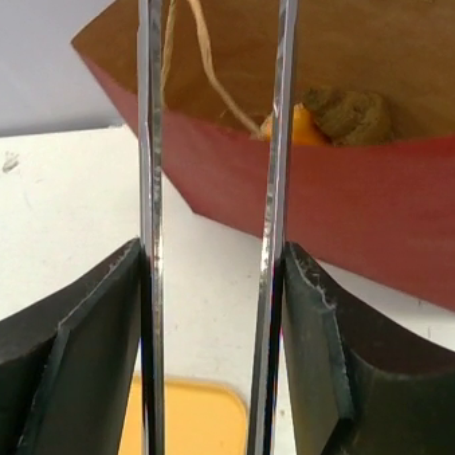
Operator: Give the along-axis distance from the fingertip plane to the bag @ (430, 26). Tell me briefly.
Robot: 26.5 cm or so.
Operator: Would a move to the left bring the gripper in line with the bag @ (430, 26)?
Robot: No
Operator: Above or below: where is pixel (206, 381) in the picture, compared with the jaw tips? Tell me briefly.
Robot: Pixel (206, 381) appears below the jaw tips in the picture.
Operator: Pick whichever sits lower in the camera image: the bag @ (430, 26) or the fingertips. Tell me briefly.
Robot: The fingertips are lower in the camera image.
